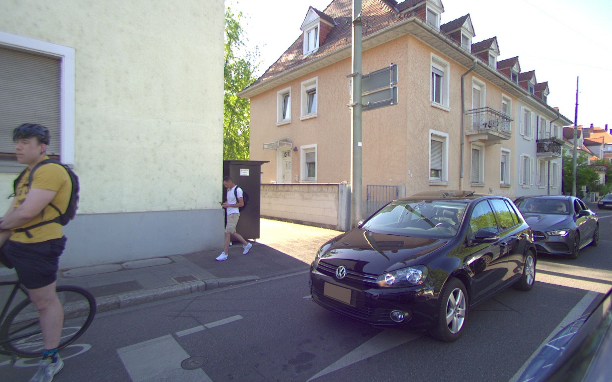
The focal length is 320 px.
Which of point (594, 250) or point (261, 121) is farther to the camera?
point (261, 121)

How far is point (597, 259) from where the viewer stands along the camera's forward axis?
6899 millimetres

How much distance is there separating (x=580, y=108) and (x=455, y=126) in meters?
26.1

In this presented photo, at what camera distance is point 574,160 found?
30.8m

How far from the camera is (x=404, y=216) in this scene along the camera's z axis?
5203mm

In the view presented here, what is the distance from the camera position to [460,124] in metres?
14.9

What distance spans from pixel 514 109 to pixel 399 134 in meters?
12.2

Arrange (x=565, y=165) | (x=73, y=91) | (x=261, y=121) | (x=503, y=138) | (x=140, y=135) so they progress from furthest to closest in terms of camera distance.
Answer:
(x=565, y=165), (x=261, y=121), (x=503, y=138), (x=140, y=135), (x=73, y=91)

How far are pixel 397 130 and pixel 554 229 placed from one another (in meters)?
6.45

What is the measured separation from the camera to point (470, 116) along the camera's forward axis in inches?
609

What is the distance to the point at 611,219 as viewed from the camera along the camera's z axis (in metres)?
16.2

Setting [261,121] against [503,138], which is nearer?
[503,138]

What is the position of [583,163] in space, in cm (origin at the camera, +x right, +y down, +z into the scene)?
(2939, -241, 3301)

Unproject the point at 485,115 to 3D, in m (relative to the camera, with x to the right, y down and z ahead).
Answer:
(9.79, -3.72, 16.90)

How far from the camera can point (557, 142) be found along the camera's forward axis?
23086 millimetres

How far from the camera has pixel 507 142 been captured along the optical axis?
19.0 m

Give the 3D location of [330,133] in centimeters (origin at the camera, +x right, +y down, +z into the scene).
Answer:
(136, -253, 1530)

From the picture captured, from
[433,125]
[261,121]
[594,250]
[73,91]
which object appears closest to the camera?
[73,91]

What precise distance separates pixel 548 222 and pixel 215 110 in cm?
795

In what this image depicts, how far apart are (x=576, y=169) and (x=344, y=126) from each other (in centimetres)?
2988

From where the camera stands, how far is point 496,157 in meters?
17.9

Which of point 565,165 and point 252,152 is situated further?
point 565,165

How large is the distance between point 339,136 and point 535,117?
55.9 ft
